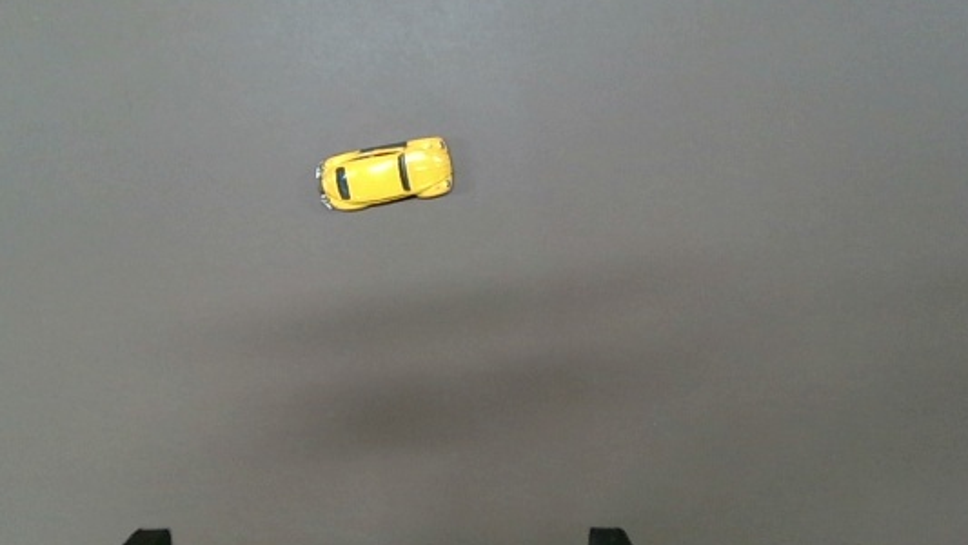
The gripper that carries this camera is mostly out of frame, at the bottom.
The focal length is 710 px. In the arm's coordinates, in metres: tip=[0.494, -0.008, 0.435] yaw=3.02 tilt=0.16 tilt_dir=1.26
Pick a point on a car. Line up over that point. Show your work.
Car: pixel (407, 169)
Where the gripper would land: (429, 221)
Gap right in the image ≈ -0.016 m
Gap up in the image ≈ 0.046 m
Image right, in the arm's axes = (cos(yaw), sin(yaw)) = (cos(3.02), sin(3.02)) = (-0.993, 0.121)
Image up, in the arm's axes = (-sin(yaw), cos(yaw)) = (-0.121, -0.993)
Move = gap right × image right + gap up × image up = -0.016 × (-0.993, 0.121) + 0.046 × (-0.121, -0.993) = (0.010, -0.048) m
New position = tip + move = (0.494, -0.008) + (0.010, -0.048) = (0.504, -0.056) m
Distance to move = √(0.010² + (-0.048)²) = 0.049 m
Already lined up (within 0.02 m)? 0.049 ≥ 0.02, so no
